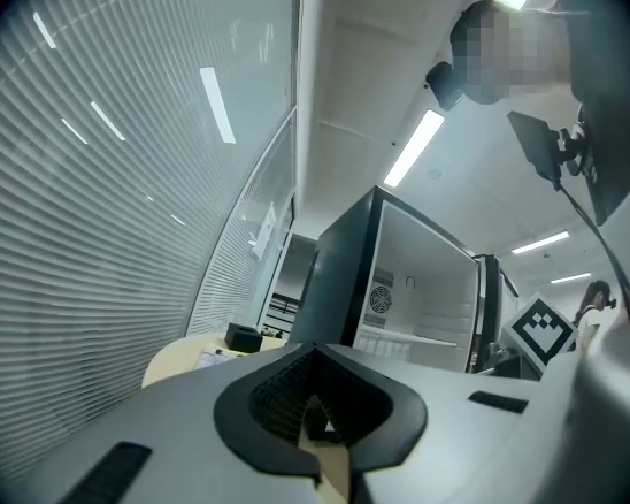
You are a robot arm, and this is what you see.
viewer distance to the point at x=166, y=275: 538 millimetres
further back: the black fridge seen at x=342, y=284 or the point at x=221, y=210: the point at x=221, y=210
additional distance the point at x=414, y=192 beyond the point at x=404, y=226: 2625 millimetres
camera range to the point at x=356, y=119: 2244 millimetres
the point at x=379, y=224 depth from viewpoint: 302 millimetres
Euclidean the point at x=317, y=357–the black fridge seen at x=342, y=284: 220 millimetres
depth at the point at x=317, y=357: 96 millimetres
